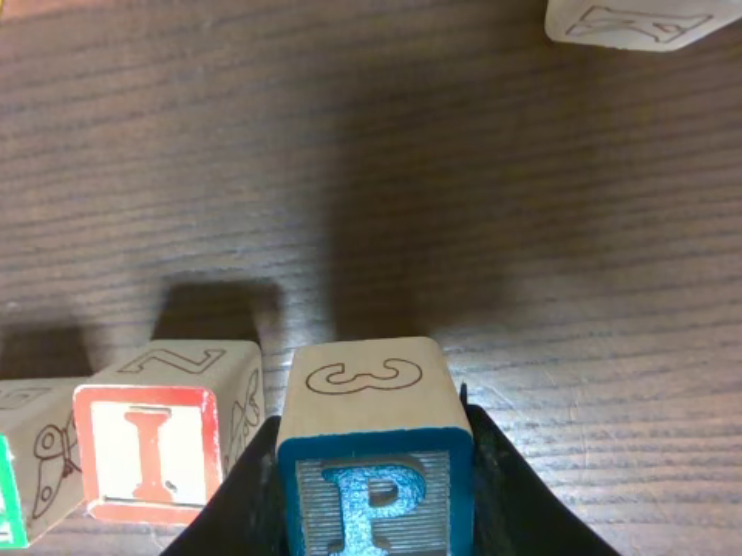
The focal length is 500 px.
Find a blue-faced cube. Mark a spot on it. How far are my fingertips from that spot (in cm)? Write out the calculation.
Where the fingertips would meet: pixel (362, 459), depth: about 9.5 cm
Blue-faced cube: pixel (376, 442), depth: about 7.2 cm
Ahead = object depth - fingertip depth = 7.2 - 9.5 = -2.3 cm
Right of the fingertips: about 0.2 cm
Down from the fingertips: about -1.1 cm
Straight-line distance = sqrt(ahead^2 + right^2 + down^2) = sqrt((-2.3)^2 + 0.2^2 + (-1.1)^2) = 2.6 cm
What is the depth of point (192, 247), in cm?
12.4
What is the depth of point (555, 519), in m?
0.058
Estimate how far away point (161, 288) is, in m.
0.126
